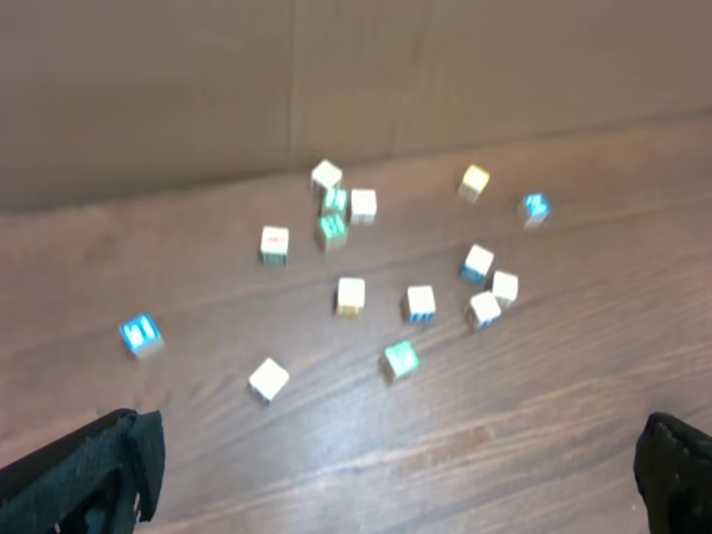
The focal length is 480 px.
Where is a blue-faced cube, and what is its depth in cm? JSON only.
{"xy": [138, 331], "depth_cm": 49.8}
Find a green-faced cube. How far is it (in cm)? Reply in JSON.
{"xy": [402, 361], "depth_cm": 53.2}
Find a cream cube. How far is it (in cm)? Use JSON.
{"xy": [270, 377], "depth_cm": 50.0}
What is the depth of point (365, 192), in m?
0.632
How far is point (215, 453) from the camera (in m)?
0.485
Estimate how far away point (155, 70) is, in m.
0.470
